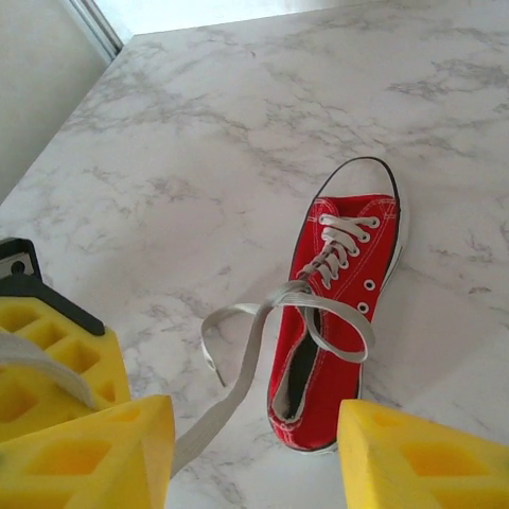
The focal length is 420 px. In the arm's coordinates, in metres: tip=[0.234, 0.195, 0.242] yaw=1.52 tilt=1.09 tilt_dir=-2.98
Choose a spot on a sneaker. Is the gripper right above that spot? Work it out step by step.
Sneaker: pixel (354, 228)
Spot straight below the gripper: (391, 506)
Offset right in the picture ~ 0.011 m (measured in the arm's xy plane; from this camera angle, the point appears left of the landing spot)
Offset up in the picture ~ 0.186 m
Picture right, in the arm's axes = (cos(yaw), sin(yaw)) = (cos(1.52), sin(1.52)) = (0.051, 0.999)
Picture up, in the arm's axes = (-sin(yaw), cos(yaw)) = (-0.999, 0.051)
Move = offset right * picture right + offset up * picture up = 0.011 * (0.051, 0.999) + 0.186 * (-0.999, 0.051) = (-0.185, 0.020) m
Goal = tip + move = (0.234, 0.195) + (-0.185, 0.020) = (0.049, 0.215) m
Length of the move = sqrt((-0.185)**2 + 0.020**2) = 0.186 m
Lined up (within 0.02 m)? 0.186 >= 0.02, so no
